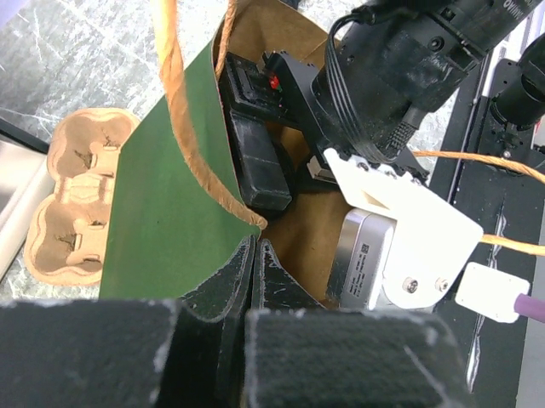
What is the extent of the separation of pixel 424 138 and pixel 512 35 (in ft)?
0.91

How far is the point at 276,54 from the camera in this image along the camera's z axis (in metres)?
0.18

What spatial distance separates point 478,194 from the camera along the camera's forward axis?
0.45m

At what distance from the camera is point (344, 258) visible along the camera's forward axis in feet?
0.42

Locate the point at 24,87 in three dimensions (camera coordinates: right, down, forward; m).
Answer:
(-0.369, -0.178, 0.492)

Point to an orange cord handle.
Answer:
[189,136]

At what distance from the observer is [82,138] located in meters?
0.40

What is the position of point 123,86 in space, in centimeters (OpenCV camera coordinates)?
(-22.2, -18.1, 49.8)

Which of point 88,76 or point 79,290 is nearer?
point 79,290

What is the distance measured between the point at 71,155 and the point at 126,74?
18.0 centimetres

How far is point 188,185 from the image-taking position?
210 mm

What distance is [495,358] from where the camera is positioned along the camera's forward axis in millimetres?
377

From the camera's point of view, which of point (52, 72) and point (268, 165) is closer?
point (268, 165)

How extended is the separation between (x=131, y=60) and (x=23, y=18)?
0.665ft

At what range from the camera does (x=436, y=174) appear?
0.46 m

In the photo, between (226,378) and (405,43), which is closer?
(226,378)

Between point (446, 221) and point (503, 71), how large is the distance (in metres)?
0.54

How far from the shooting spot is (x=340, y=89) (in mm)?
149

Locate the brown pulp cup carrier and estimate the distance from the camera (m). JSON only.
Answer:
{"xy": [72, 204], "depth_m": 0.385}
